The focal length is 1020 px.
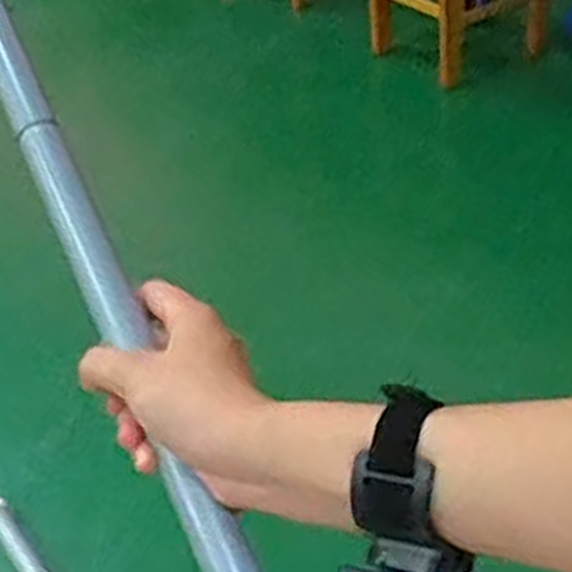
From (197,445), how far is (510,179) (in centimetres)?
159.9

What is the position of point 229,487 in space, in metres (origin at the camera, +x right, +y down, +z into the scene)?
(-0.025, 0.090, 0.470)

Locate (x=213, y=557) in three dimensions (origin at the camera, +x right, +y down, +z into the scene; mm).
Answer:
(-33, 125, 483)

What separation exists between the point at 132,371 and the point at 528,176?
157.0cm

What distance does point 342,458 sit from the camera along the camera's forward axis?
16.91 inches

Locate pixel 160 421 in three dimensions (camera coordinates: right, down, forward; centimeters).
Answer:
(-5.7, 6.1, 47.5)

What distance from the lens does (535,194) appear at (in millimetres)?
1939

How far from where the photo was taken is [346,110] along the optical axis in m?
2.12

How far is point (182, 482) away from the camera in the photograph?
1.605ft

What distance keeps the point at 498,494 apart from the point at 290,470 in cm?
9.3

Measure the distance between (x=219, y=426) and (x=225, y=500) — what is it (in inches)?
1.71

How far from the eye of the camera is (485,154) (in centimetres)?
199.6

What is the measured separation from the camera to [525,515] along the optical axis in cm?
38.9

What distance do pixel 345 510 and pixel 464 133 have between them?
1661 mm

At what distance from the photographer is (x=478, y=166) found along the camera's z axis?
1.99 m

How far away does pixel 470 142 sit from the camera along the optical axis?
2008mm

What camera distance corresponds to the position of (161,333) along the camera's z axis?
0.54 metres
